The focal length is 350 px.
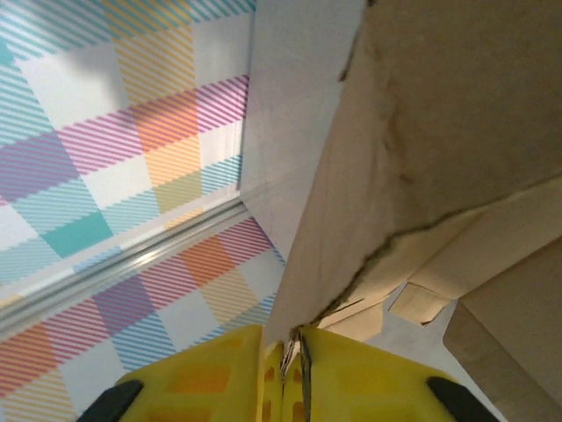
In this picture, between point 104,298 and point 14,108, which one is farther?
point 104,298

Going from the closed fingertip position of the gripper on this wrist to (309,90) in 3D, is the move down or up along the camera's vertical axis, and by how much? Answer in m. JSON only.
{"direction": "up", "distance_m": 0.171}

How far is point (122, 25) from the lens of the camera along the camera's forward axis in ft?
1.121

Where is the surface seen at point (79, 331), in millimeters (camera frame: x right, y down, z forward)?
(-352, 212, 610)

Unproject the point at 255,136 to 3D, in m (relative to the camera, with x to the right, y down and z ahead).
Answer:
(-0.033, -0.119, 0.546)

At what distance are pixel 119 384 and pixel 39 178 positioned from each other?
1.506ft

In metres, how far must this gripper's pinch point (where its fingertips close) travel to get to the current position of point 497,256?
0.249

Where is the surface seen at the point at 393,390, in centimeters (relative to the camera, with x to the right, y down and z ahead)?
(2.2, 3.3, 6.3)

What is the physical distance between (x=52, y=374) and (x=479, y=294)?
2.124 feet

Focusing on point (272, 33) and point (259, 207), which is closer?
point (272, 33)

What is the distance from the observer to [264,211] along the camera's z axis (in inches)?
25.58

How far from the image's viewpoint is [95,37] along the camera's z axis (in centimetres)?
33.6

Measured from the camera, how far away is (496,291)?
11.63 inches

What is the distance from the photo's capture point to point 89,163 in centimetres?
45.4

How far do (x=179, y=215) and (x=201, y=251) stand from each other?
91 millimetres

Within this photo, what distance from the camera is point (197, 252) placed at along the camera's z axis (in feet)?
2.358

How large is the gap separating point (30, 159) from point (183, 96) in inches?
7.73

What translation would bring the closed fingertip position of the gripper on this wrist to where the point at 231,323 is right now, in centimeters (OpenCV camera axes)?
(-8.8, 17.7, 56.3)

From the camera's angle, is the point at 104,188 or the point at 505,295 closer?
the point at 505,295

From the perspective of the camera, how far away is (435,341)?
0.385 meters

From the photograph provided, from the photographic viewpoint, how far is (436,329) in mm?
376

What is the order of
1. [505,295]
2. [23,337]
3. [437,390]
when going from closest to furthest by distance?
[437,390]
[505,295]
[23,337]

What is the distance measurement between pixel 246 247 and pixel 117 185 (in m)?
0.306

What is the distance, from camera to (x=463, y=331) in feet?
1.108

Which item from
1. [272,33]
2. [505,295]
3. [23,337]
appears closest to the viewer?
[505,295]

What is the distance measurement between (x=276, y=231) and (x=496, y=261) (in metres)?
0.409

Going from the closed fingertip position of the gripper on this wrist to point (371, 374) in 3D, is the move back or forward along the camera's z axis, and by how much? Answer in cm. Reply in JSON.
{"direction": "back", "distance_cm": 2.2}
